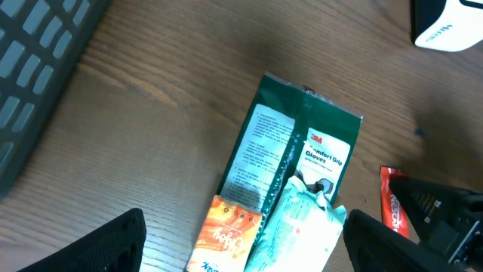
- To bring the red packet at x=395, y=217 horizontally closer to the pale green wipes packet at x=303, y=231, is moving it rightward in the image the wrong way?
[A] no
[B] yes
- B
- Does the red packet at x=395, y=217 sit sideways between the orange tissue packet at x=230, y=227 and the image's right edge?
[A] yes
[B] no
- A
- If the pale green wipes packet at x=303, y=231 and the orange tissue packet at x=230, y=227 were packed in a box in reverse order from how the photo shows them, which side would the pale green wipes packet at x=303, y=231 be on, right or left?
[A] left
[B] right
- A
